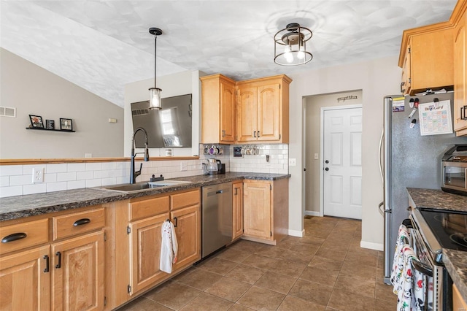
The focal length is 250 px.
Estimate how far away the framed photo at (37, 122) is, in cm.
460.7
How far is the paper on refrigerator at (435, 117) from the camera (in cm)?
206.6
